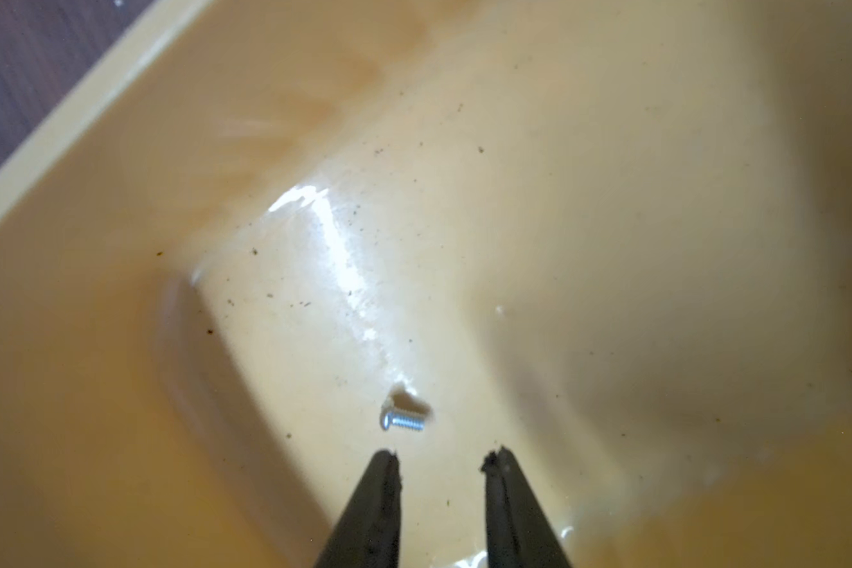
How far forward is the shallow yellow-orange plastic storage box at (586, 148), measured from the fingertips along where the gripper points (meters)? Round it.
0.05 m
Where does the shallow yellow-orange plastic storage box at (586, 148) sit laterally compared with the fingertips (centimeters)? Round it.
right: 4 cm
